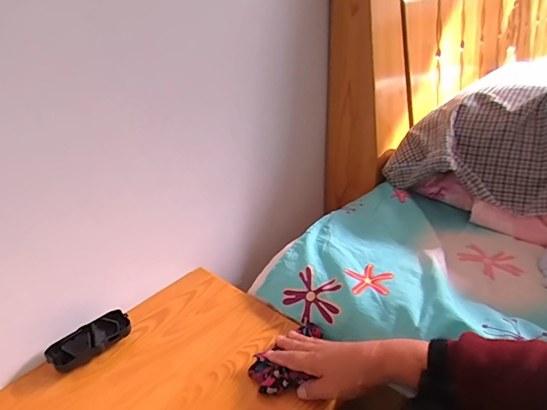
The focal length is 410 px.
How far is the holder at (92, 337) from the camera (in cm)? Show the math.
Endpoints: (48, 362), (127, 314)
Actual span ≈ 12.9 cm
Span in pixels = √((127 - 48)² + (362 - 314)²) = 92 px
Distance from the camera = focal length × actual span / span in pixels = 410 × 12.9 / 92 = 57.5 cm
